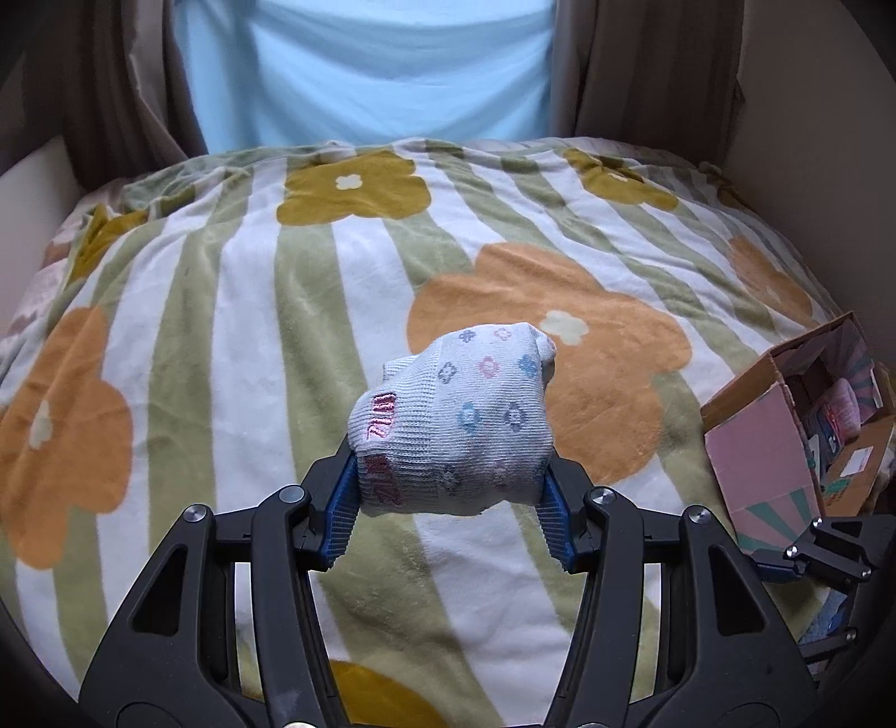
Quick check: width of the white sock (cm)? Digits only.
5.8
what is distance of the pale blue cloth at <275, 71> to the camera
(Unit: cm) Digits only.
62.7
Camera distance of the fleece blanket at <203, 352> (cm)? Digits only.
25.3
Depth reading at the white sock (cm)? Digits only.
8.9
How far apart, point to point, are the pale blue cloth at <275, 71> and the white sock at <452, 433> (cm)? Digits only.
104.0
